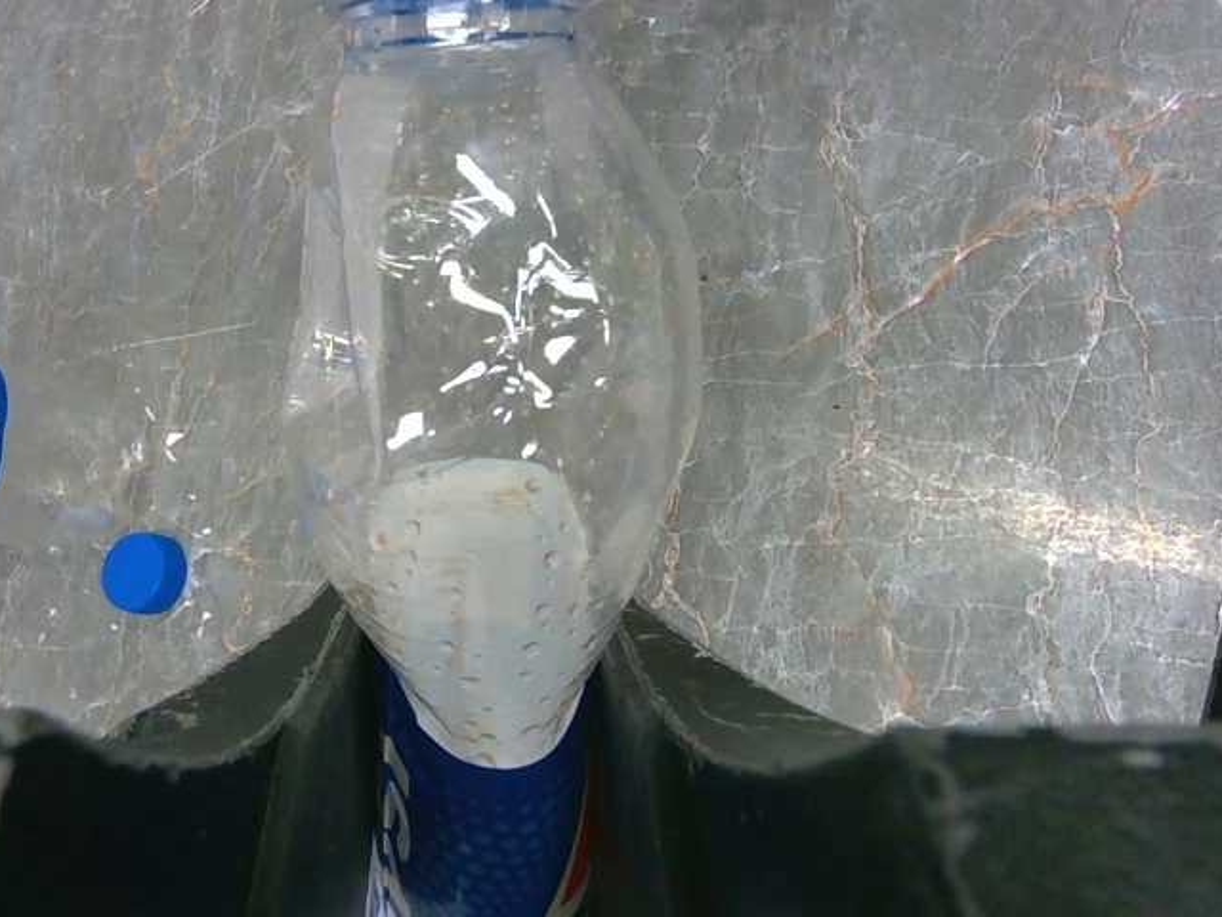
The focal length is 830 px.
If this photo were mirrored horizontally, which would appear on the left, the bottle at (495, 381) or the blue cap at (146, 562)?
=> the bottle
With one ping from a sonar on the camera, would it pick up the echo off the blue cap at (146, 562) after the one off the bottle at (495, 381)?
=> yes
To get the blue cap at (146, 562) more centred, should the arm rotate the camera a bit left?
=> yes
